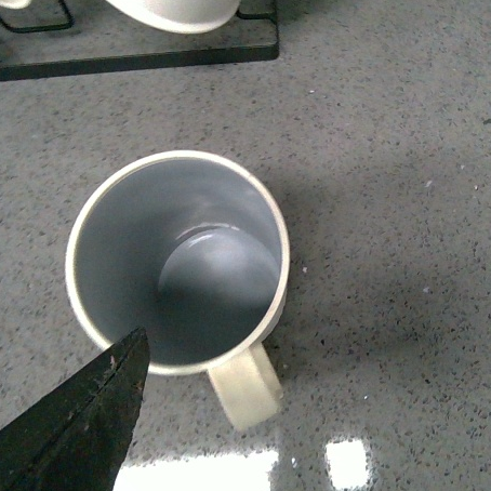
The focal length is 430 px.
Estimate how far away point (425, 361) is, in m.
0.237
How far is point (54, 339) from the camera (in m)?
0.241
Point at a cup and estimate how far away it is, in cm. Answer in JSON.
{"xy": [178, 252], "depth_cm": 25.4}
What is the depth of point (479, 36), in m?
0.293
